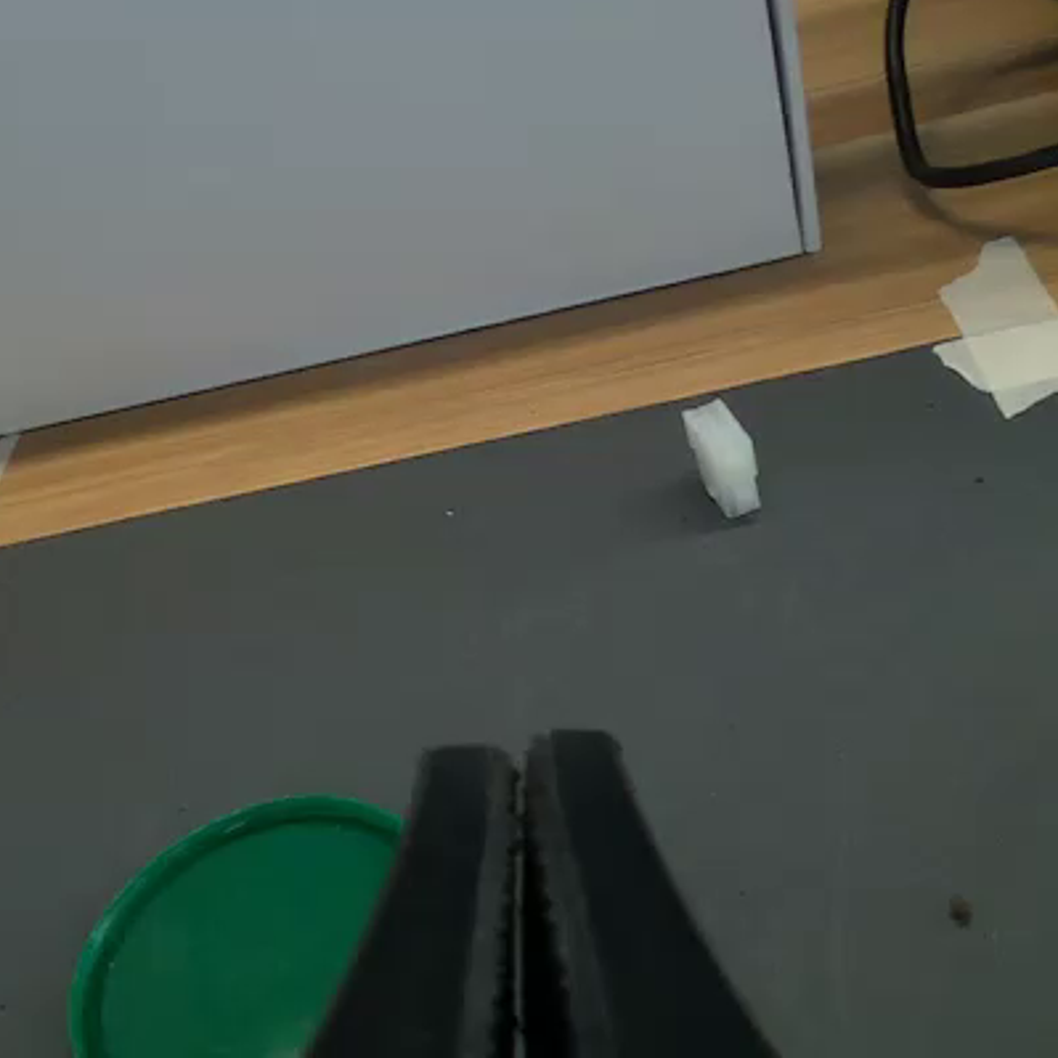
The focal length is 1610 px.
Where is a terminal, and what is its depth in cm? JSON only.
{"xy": [725, 457], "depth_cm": 44.4}
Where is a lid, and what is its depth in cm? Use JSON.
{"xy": [218, 937], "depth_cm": 37.5}
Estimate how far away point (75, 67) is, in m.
0.52
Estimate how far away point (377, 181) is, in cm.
54.8
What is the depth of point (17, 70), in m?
0.52
